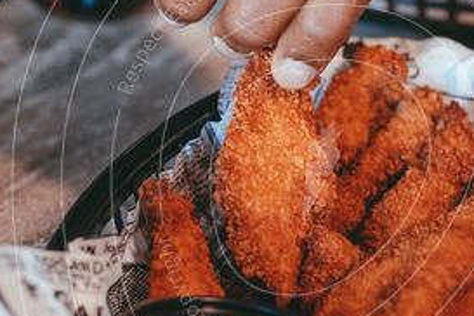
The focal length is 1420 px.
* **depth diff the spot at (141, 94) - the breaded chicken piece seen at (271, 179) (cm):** 12.0
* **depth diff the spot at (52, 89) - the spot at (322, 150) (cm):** 10.8
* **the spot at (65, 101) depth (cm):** 62.5
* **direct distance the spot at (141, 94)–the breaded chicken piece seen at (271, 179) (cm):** 14.1
